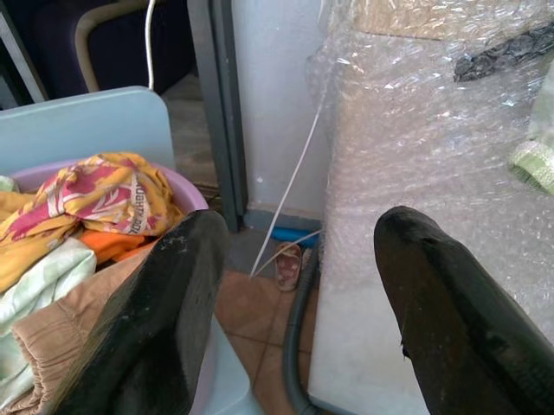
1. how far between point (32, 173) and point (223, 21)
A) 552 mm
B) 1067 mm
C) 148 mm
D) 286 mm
A
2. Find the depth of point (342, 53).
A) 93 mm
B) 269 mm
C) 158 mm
B
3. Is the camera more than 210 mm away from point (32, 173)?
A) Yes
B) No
A
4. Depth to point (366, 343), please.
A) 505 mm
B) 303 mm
A
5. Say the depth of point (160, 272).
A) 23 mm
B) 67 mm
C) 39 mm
B
